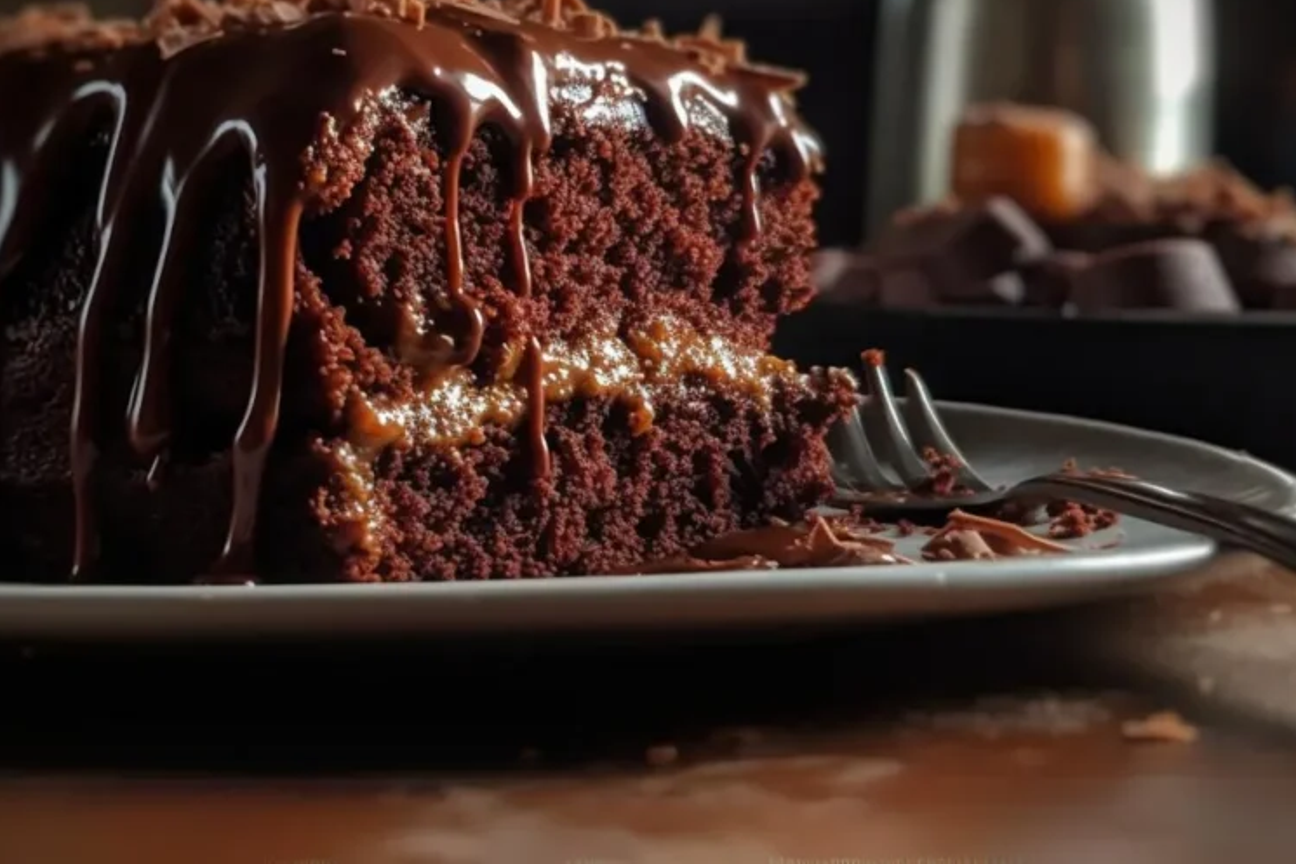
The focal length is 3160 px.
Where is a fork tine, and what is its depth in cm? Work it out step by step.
Location: (940, 432)
Opposite edges: (907, 371), (982, 492)
Span in pixels = sqrt((982 - 907)^2 + (492 - 371)^2) = 142 px
Real span ≈ 2.2 cm
Distance from the camera = focal length * real span / span in pixels = 3160 * 2.2 / 142 = 49.0 cm
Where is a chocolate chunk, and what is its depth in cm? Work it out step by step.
Location: (1155, 279)
Opposite edges: (1074, 280), (1225, 277)
Span in pixels = sqrt((1225 - 1074)^2 + (280 - 277)^2) = 151 px
Real span ≈ 2.8 cm
Distance from the camera = focal length * real span / span in pixels = 3160 * 2.8 / 151 = 58.6 cm
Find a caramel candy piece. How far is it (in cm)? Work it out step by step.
Location: (1027, 159)
Opposite edges: (954, 143), (1096, 176)
Span in pixels = sqrt((1096 - 954)^2 + (176 - 143)^2) = 146 px
Real span ≈ 3.3 cm
Distance from the camera = focal length * real span / span in pixels = 3160 * 3.3 / 146 = 71.4 cm
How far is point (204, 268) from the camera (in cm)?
43.1
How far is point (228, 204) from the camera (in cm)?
42.9
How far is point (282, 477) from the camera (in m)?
0.430
